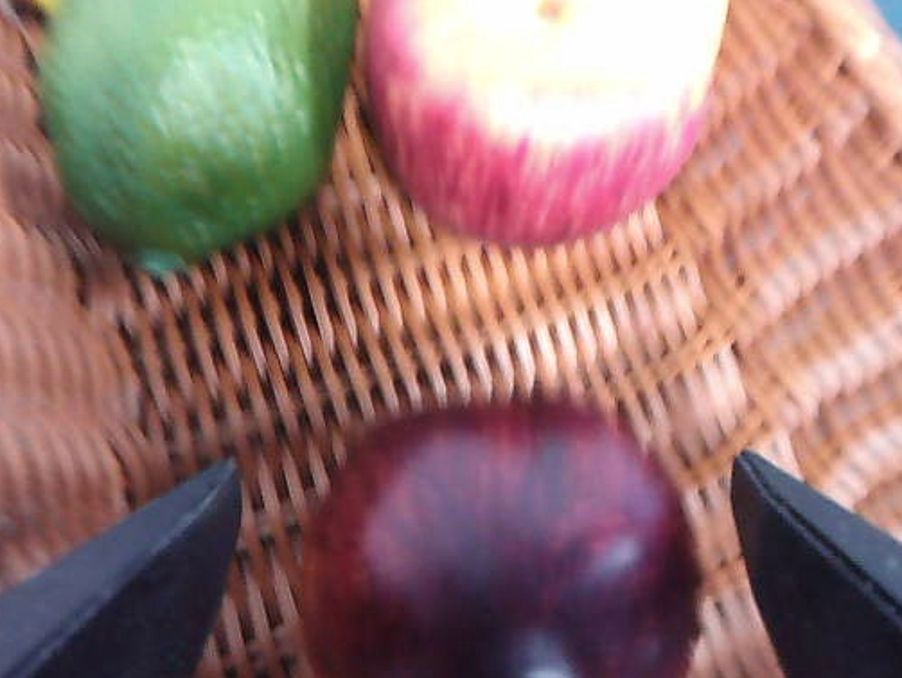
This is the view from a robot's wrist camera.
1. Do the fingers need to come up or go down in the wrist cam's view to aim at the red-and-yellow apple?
Up.
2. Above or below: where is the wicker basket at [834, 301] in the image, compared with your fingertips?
Above.
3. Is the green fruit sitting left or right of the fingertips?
Left.
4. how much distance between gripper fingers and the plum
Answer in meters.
0.017 meters.
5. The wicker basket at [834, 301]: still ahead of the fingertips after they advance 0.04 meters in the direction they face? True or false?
True.
